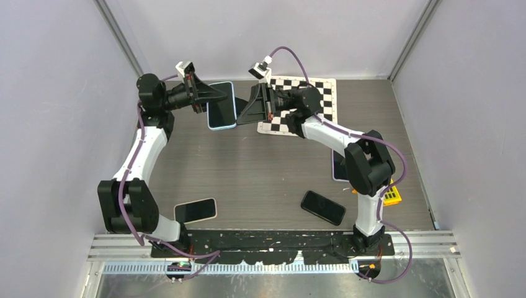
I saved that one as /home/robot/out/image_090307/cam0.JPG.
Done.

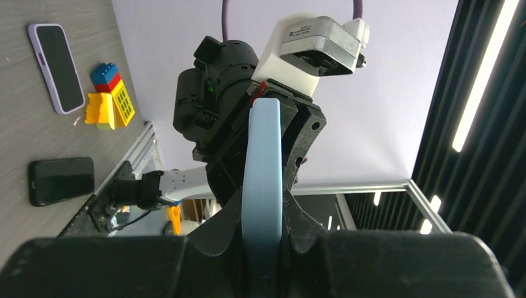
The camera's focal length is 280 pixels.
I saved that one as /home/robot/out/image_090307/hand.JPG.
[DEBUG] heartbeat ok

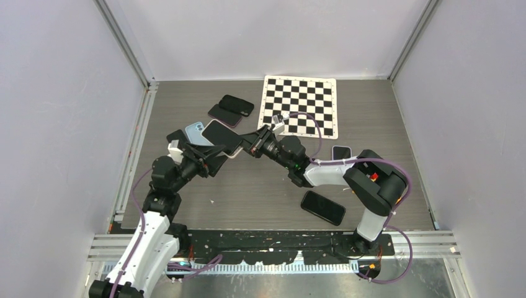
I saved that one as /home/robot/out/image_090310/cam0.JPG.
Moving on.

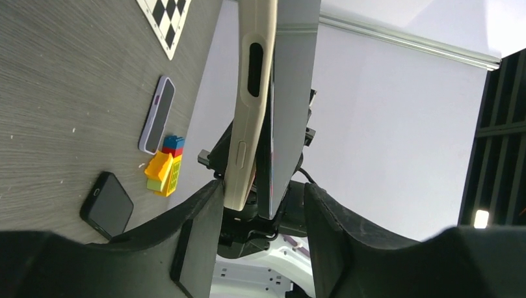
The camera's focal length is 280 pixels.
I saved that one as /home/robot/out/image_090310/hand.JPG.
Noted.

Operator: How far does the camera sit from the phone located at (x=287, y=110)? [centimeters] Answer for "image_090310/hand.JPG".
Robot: Approximately 13.2 centimetres.
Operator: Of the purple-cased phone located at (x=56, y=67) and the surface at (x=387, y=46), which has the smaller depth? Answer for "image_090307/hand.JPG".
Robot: The purple-cased phone located at (x=56, y=67), by the look of it.
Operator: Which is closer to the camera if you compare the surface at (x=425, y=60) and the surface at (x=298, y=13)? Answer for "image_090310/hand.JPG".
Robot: Pretty sure it's the surface at (x=298, y=13).
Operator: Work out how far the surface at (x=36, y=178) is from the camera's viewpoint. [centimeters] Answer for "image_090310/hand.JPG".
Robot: Somewhere near 29.0 centimetres.
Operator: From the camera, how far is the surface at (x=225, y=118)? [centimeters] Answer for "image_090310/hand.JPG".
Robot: 88.8 centimetres.
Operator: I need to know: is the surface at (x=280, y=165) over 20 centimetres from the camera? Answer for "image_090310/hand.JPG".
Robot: Nope
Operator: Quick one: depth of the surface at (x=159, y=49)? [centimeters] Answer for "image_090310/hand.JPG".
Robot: 51.2 centimetres from the camera.
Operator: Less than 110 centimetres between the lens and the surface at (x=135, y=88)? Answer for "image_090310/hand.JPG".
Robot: Yep
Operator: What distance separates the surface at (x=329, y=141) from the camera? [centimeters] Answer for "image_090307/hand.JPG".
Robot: I'd say 97.1 centimetres.
